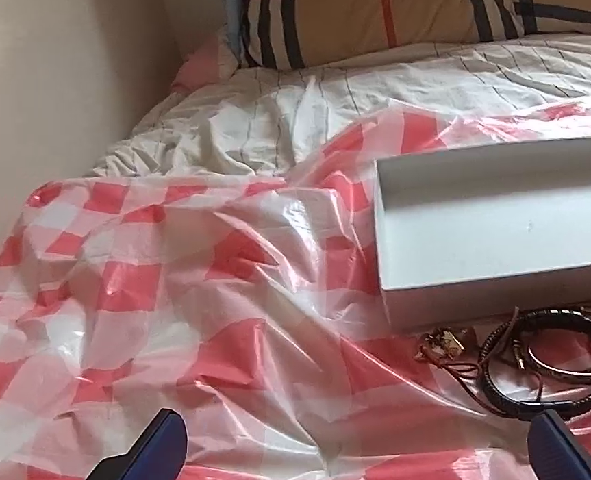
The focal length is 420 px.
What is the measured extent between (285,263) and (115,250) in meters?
0.180

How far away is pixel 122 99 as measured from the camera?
0.913 m

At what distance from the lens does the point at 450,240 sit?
32.1 cm

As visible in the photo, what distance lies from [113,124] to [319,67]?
18.88 inches

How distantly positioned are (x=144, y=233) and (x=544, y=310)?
1.185 ft

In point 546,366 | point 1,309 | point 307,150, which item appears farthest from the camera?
point 307,150

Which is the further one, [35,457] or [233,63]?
[233,63]

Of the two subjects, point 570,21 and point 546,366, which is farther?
point 570,21

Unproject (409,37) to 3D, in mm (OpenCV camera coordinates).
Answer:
(234, -454, 830)

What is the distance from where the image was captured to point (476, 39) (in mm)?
803

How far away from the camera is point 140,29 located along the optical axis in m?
0.980

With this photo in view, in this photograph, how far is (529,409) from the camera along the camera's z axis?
17.4 centimetres

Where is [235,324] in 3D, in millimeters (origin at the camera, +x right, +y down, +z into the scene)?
(-41, 56, 278)

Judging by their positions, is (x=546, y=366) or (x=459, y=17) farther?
(x=459, y=17)

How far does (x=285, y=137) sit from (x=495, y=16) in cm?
59.6

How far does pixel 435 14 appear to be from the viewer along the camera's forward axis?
0.797m

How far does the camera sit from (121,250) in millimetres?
390

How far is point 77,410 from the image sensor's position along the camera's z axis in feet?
0.810

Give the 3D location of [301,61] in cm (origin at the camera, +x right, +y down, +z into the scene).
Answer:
(0.4, -41.2, 91.2)

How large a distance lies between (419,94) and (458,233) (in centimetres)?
41.7

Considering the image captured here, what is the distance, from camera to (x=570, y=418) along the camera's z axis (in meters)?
0.163

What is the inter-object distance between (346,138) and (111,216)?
12.12 inches

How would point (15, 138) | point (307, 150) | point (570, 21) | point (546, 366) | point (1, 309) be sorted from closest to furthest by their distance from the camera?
point (546, 366) → point (1, 309) → point (307, 150) → point (15, 138) → point (570, 21)
